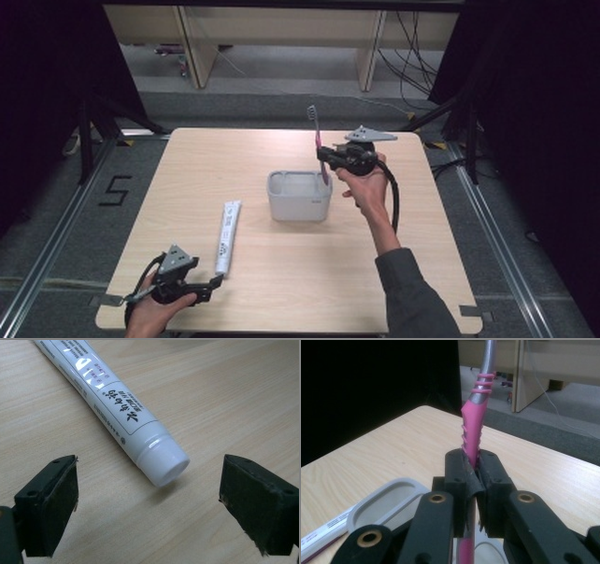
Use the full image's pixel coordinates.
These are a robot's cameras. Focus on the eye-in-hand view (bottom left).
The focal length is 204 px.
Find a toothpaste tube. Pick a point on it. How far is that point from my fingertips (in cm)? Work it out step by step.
Where the fingertips would meet: at (151, 465), depth ≈ 11.4 cm
Toothpaste tube: at (122, 414), depth ≈ 13.0 cm
Forward = object depth − fingertip depth = 13.0 − 11.4 = 1.6 cm
Right of the fingertips ≈ -1.7 cm
Down from the fingertips ≈ -3.2 cm
Distance = √(forward² + right² + down²) = √(1.6² + (-1.7)² + (-3.2)²) = 4.0 cm
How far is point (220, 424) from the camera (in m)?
0.169
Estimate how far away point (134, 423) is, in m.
0.126
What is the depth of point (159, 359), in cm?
20.6
